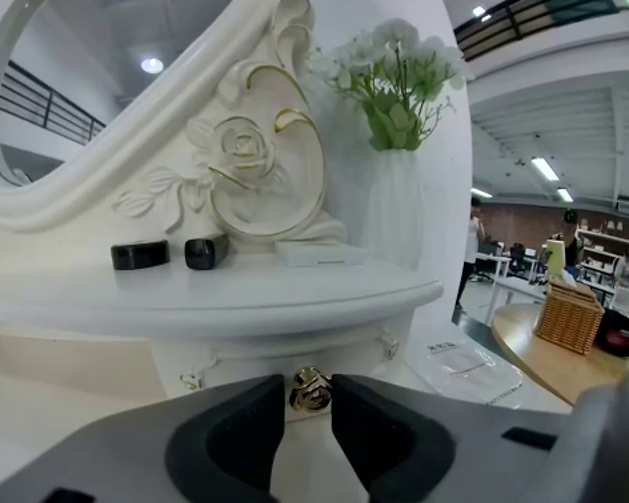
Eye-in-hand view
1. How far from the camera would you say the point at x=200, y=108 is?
158 millimetres
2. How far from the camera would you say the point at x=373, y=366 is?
112 millimetres
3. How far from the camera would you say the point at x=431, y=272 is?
330 millimetres
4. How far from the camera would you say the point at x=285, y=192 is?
199 millimetres
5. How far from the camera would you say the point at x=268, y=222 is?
196 millimetres
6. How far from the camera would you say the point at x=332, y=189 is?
247 millimetres
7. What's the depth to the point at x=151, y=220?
159 millimetres
